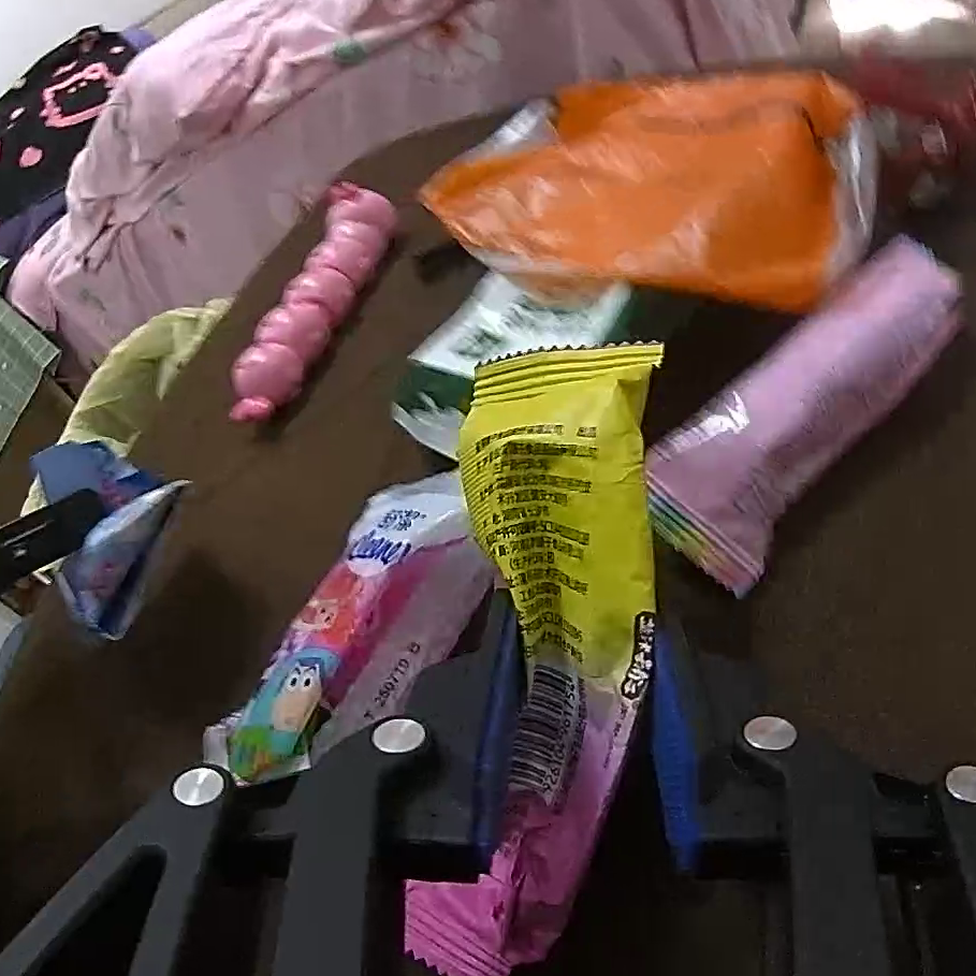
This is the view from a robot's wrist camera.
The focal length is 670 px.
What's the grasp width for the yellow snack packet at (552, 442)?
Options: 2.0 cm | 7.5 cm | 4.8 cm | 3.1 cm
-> 3.1 cm
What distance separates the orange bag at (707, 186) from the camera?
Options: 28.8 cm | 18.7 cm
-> 18.7 cm
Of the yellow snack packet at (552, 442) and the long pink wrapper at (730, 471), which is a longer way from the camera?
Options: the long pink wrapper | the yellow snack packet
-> the long pink wrapper
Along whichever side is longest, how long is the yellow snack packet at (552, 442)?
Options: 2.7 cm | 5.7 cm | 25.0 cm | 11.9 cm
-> 5.7 cm
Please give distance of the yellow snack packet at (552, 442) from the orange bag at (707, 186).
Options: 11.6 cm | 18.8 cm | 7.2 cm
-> 11.6 cm
